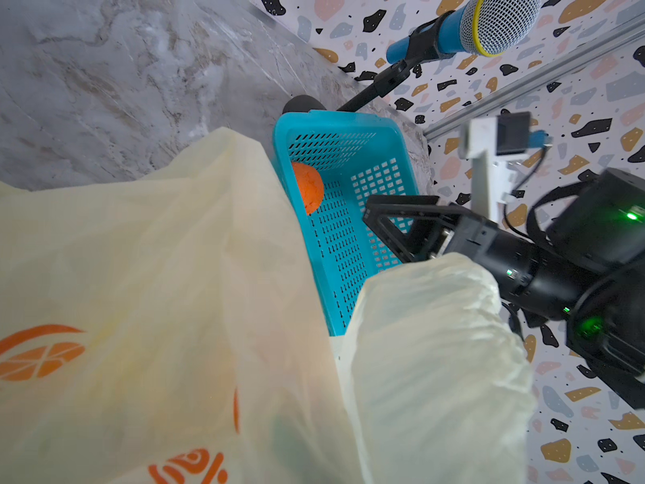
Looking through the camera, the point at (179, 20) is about 12 inches away.
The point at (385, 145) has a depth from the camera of 17 inches.
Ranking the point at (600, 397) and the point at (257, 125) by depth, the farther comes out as the point at (600, 397).
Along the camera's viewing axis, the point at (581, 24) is 22 inches out.
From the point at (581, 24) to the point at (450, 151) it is 12 inches.
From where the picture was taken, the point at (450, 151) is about 32 inches away.
